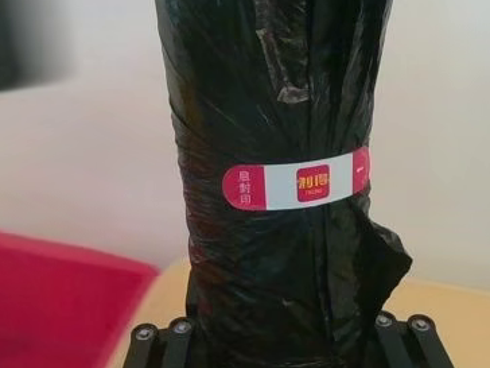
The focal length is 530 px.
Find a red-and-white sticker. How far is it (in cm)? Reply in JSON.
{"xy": [253, 188], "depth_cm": 11.0}
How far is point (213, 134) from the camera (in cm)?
10.8
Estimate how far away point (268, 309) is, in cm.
12.3
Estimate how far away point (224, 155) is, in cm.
10.9
